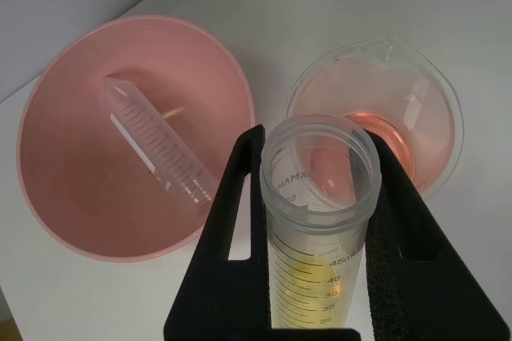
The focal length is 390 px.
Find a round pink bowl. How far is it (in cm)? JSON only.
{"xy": [103, 207], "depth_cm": 26.6}
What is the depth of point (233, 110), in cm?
26.7
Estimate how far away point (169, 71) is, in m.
0.284
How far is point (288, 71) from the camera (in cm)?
30.4
